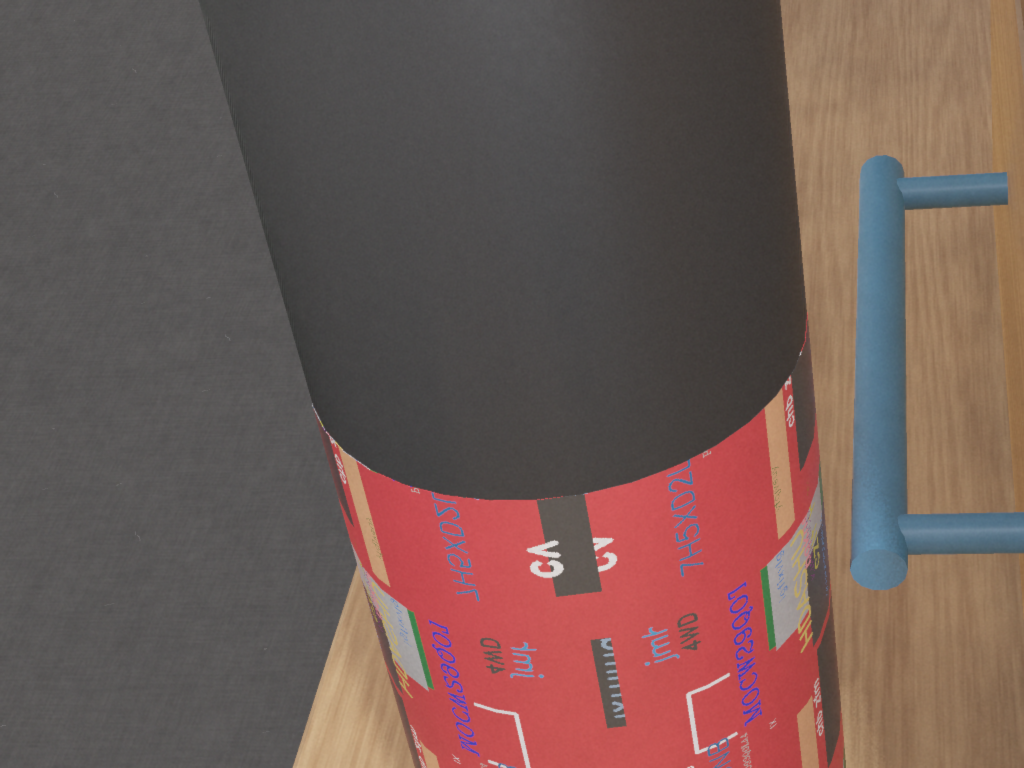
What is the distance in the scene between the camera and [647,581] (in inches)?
12.48

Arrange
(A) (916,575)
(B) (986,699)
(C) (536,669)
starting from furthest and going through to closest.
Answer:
(A) (916,575) → (B) (986,699) → (C) (536,669)

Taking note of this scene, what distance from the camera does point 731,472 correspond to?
31.4 centimetres

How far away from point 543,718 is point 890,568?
80mm

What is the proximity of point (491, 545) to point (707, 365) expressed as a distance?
1.83 inches

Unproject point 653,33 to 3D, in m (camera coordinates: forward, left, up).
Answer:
(0.264, -0.019, 0.048)

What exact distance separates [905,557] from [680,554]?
7.4 centimetres

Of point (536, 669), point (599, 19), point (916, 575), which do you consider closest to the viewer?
point (599, 19)

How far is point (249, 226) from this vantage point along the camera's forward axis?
2.336 meters

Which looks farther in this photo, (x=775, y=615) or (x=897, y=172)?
(x=897, y=172)

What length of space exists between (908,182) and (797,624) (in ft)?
0.534

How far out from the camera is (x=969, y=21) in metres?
0.726

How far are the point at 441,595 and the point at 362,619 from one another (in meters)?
0.196

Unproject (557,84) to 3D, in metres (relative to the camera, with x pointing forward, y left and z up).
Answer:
(0.262, -0.006, 0.041)

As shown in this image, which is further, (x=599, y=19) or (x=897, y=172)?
(x=897, y=172)

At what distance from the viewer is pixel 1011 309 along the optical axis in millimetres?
470

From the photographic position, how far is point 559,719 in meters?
0.336

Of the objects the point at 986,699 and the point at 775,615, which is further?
the point at 986,699

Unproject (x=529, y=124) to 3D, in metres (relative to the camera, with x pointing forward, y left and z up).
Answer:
(0.265, -0.002, 0.036)

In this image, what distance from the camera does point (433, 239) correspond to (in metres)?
0.277

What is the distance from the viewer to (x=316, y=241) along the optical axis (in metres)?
0.290

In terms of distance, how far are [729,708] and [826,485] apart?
0.198m

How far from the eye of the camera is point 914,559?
1.649 feet
